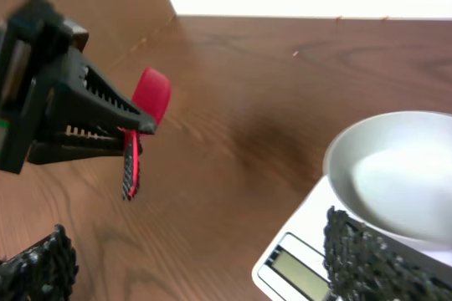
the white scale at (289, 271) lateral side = Right.
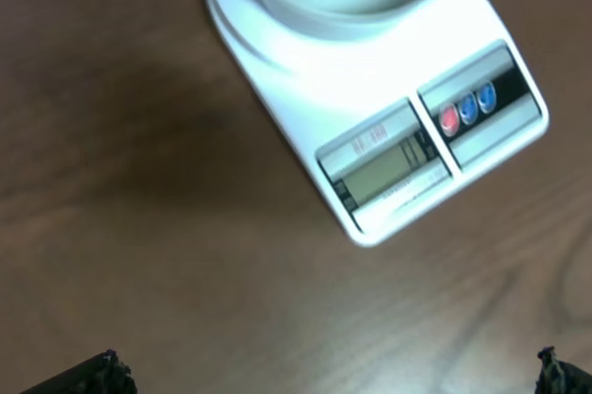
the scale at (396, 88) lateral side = Right.
